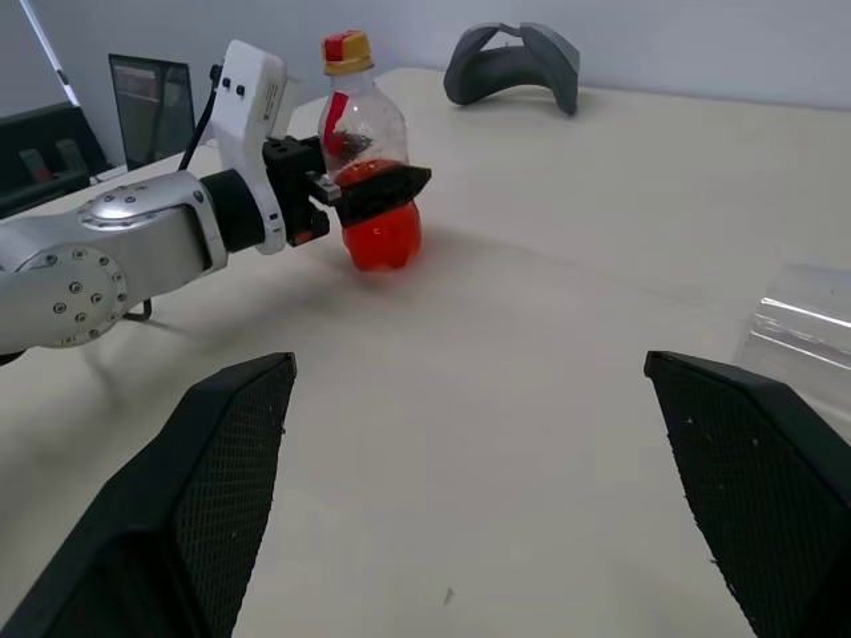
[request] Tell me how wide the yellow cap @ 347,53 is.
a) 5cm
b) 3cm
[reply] b)
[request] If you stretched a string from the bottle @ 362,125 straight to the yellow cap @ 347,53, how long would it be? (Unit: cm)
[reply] 4cm
